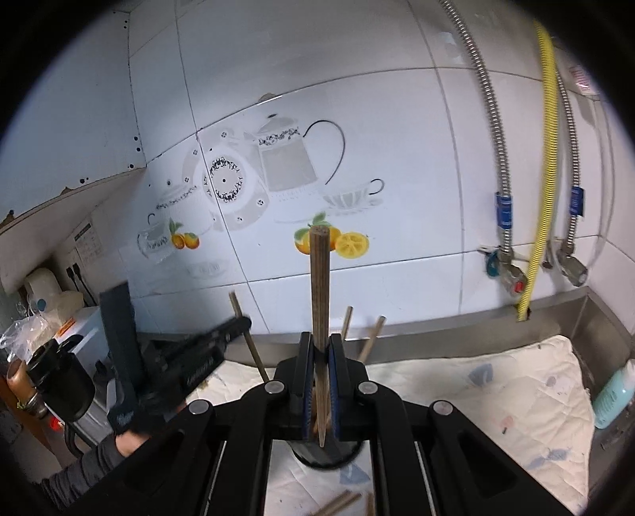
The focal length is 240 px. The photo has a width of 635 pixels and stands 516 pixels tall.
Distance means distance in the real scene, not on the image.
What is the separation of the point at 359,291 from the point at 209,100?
357mm

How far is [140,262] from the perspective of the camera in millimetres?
412

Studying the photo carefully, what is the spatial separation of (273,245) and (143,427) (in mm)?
281

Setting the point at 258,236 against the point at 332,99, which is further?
the point at 258,236

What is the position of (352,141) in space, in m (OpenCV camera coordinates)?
(0.040, -0.157, 0.258)

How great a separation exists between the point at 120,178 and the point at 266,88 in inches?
10.85

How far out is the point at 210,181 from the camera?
0.31 meters

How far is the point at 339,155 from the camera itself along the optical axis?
0.882ft

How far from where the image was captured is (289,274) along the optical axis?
1.187 ft

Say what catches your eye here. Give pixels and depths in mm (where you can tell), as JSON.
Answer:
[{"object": "holder", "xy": [328, 457], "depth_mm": 254}, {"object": "darker chopstick", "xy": [320, 286]}, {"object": "white quilted cloth", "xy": [496, 393], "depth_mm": 284}]

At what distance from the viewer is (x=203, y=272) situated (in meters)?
0.39

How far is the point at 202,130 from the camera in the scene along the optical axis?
0.896 ft

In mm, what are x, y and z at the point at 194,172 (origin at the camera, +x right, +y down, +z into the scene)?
(-184, -150, 306)

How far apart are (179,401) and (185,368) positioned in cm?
2.7

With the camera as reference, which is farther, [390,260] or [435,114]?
[390,260]

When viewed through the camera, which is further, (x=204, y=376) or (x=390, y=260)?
(x=390, y=260)

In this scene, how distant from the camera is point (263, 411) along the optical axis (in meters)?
0.06

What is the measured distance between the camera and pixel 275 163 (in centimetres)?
28.6
